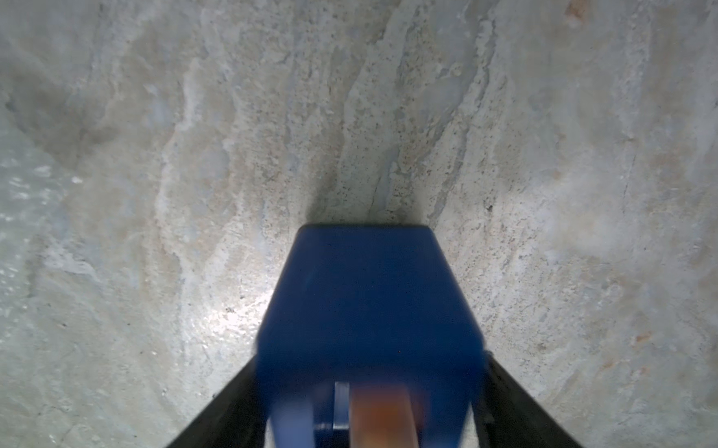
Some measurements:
Give the depth of the blue plastic dispenser at pixel column 369, row 310 relative to the camera. Tell me briefly.
About 3.2 inches from the camera.
Give the depth of pixel column 58, row 113 relative to the camera. Tell me briefly.
About 4.4 inches from the camera.
Give the depth of pixel column 99, row 72 relative to the camera. Tell me briefly.
About 4.2 inches from the camera.
Give the depth of pixel column 509, row 111 relative to the camera. Tell me briefly.
About 4.7 inches from the camera.
